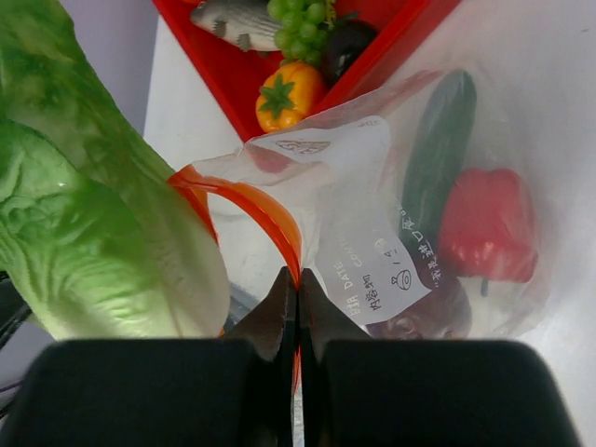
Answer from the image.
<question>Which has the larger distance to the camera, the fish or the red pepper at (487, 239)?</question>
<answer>The fish.</answer>
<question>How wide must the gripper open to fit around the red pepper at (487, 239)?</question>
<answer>79 millimeters.</answer>
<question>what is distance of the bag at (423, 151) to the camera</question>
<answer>304 millimeters.</answer>
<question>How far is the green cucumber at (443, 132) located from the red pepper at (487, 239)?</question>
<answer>96 millimeters.</answer>
